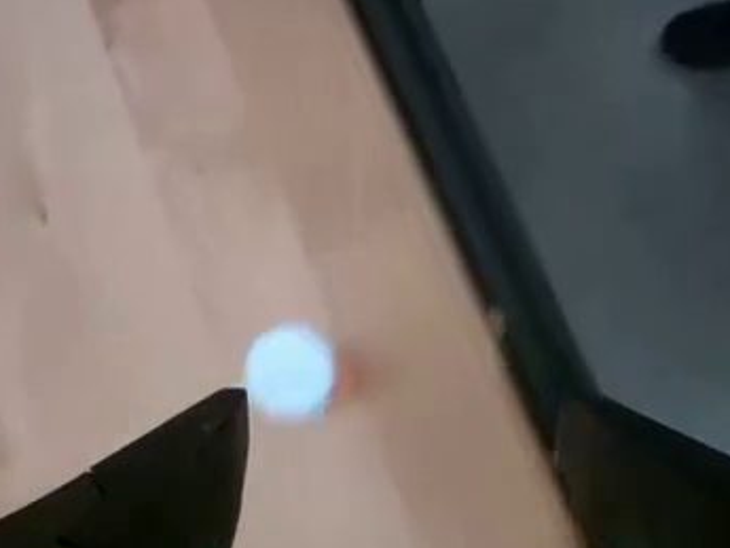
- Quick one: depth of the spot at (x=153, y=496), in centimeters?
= 7.1
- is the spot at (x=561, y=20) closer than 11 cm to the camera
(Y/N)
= N
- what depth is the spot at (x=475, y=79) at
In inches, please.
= 10.5
